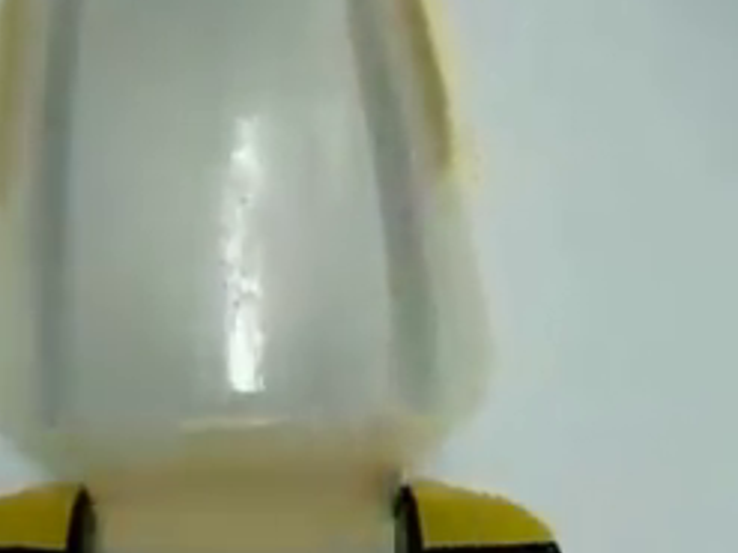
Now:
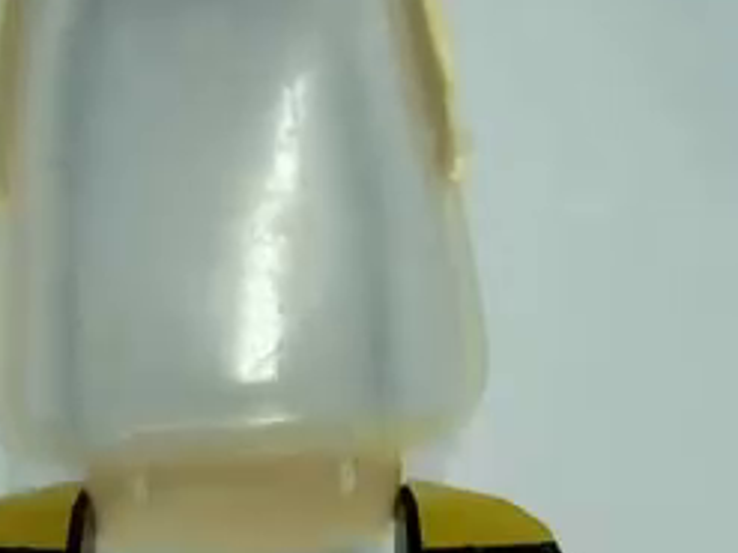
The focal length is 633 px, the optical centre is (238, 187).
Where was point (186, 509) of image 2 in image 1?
moved
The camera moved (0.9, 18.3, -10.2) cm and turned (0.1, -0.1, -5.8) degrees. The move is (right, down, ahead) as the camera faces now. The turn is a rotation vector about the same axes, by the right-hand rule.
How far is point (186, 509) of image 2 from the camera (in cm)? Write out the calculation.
In image 1: it moved, so can't triangulate
Depth by eye: about 11.5 cm
